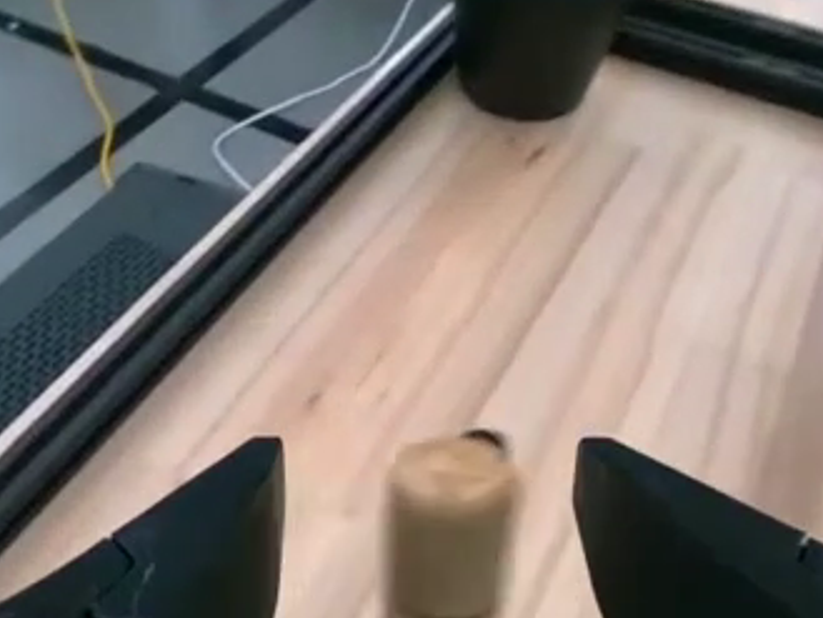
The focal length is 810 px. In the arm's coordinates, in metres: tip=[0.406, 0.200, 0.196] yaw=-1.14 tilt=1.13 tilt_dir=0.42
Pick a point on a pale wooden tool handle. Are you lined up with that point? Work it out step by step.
Pale wooden tool handle: at (446, 571)
Where the gripper would land if it went straight down: (436, 481)
Error right in the picture ≈ 0.001 m
Error up in the picture ≈ -0.012 m
Picture right, in the arm's axes = (cos(yaw), sin(yaw)) = (cos(-1.14), sin(-1.14)) = (0.418, -0.909)
Picture up, in the arm's axes = (-sin(yaw), cos(yaw)) = (0.909, 0.418)
Move = error right × picture right + error up × picture up = 0.001 × (0.418, -0.909) + (-0.012) × (0.909, 0.418) = (-0.010, -0.006) m
Goal = tip + move = (0.406, 0.200) + (-0.010, -0.006) = (0.396, 0.194) m
Distance to move = √((-0.010)² + (-0.006)²) = 0.012 m
Lined up (within 0.02 m)? 0.012 < 0.02, so yes
